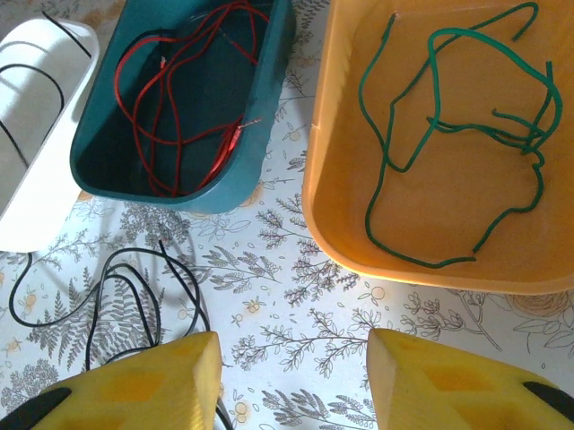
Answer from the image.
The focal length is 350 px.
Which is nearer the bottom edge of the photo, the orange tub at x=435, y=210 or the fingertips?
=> the fingertips
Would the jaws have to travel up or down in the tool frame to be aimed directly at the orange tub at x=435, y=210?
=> down
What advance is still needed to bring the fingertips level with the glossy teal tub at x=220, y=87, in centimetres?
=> approx. 29.5 cm
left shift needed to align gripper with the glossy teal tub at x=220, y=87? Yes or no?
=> yes
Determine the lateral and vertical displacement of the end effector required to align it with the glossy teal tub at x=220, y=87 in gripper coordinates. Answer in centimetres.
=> left: 6.7 cm, then up: 4.0 cm
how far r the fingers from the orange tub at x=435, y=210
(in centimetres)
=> approx. 18.8 cm
